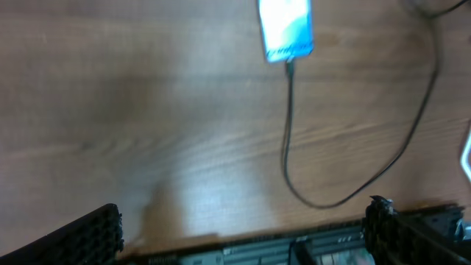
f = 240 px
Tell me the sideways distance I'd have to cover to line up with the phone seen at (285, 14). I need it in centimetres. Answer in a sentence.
Measured left/right from the fingertips, the phone seen at (285, 14) sits 7.2 cm to the right.
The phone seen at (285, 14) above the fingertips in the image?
Yes.
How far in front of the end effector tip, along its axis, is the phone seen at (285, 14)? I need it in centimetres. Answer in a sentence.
Looking down the gripper's axis, the fingertips are behind the phone seen at (285, 14) by 31.8 cm.
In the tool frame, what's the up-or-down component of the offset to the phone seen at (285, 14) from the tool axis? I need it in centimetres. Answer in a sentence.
Aligning the fingers with the phone seen at (285, 14), as seen in the wrist camera, takes a vertical move of 7.5 cm up.
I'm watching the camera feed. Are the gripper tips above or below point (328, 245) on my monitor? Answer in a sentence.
In the photo, the gripper tips are above point (328, 245).
